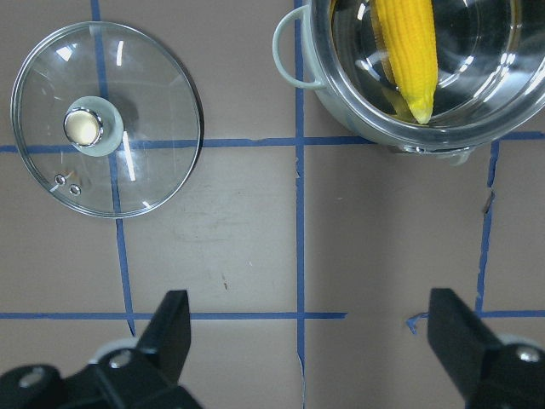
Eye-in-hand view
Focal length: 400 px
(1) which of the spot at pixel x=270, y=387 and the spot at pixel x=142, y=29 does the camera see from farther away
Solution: It would be the spot at pixel x=270, y=387.
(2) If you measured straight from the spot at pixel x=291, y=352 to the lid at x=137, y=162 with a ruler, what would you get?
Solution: It comes to 13.0 inches.
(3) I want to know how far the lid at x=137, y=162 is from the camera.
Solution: Its depth is about 19.9 inches.
